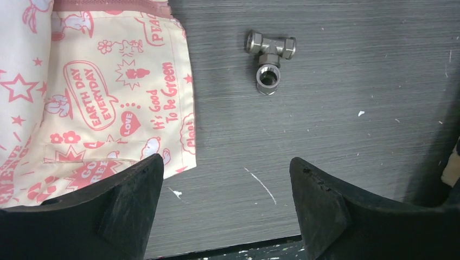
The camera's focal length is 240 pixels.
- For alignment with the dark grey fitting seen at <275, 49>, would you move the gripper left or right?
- right
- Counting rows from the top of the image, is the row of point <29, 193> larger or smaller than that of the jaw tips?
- larger
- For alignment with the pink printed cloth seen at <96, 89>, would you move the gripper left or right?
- left
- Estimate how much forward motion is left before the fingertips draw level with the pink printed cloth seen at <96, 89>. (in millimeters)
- 119 millimeters
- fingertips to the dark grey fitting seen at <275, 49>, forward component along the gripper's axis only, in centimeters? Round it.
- 16 centimeters
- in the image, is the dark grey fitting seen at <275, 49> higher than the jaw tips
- yes
